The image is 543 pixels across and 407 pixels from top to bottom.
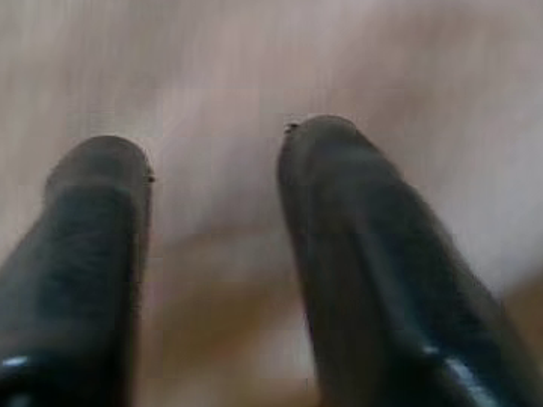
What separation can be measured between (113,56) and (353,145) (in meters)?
0.059

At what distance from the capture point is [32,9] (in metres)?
0.116

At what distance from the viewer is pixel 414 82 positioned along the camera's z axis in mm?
124

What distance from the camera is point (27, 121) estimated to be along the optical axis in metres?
0.119

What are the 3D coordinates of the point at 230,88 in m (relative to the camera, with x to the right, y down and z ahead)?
(-0.009, -0.023, 0.120)

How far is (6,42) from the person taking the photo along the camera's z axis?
0.383ft

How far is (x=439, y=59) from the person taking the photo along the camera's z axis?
12.5 centimetres

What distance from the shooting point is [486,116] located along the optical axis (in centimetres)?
12.7

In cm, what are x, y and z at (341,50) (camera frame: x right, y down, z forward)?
(1.3, -3.0, 12.1)

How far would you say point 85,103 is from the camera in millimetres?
119

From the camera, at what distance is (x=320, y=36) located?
0.120m

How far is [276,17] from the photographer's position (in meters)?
0.120

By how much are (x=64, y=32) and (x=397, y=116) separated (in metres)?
0.069

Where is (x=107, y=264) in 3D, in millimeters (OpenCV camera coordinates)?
(-17, 6, 61)
